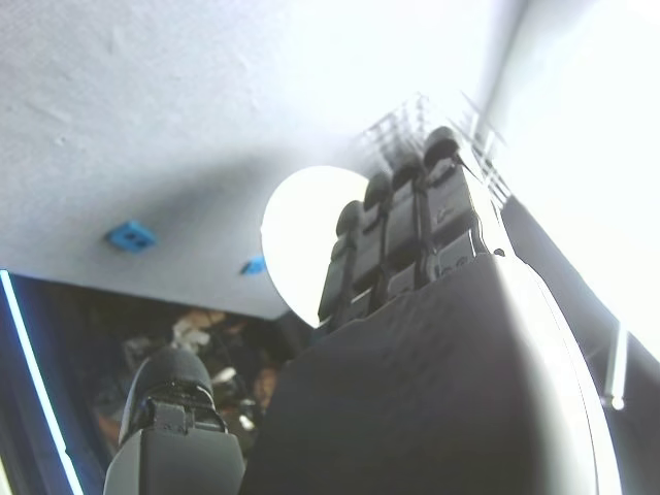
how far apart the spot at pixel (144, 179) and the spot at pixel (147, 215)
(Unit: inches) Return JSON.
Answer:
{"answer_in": 2.1}
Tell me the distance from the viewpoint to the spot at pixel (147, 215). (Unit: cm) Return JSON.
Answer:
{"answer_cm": 34.4}
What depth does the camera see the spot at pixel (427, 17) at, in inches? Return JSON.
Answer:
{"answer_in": 13.3}
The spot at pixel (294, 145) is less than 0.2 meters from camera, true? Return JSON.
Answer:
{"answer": false}
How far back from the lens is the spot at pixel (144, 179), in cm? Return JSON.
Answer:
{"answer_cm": 30.4}
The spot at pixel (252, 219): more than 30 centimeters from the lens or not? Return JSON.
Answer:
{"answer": true}
